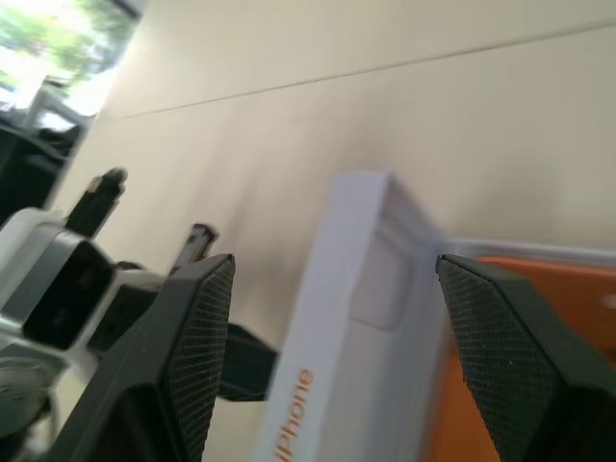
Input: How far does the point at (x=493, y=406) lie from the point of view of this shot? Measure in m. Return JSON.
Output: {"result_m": 0.074}
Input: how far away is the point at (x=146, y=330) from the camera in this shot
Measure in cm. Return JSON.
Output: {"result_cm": 6.6}
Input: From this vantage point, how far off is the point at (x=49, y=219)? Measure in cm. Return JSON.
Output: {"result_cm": 16.0}
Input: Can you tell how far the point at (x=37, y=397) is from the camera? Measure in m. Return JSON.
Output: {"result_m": 0.232}
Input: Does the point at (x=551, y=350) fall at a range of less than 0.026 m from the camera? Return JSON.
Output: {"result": false}
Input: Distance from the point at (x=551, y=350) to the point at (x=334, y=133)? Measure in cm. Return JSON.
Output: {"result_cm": 24.9}
